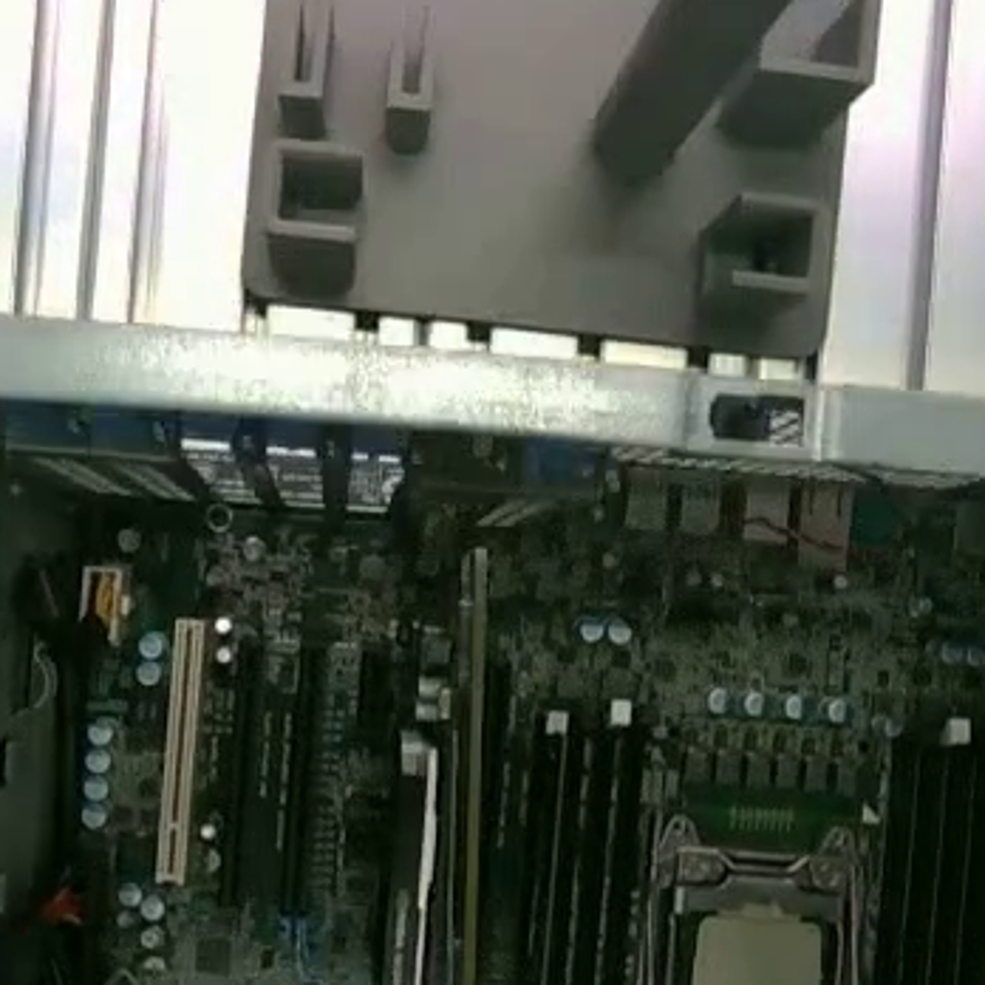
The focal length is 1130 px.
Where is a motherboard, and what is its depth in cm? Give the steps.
Position in the image: (544, 759)
Edges: (80, 818), (898, 805)
Span in pixels = √((898 - 80)² + (818 - 805)²) = 818 px
Physical span ≈ 27.7 cm
Distance from the camera = focal length · physical span / span in pixels = 1130 · 27.7 / 818 = 38.3 cm
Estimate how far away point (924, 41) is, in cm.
40.3
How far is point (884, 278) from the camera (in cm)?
40.2
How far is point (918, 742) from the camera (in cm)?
38.3
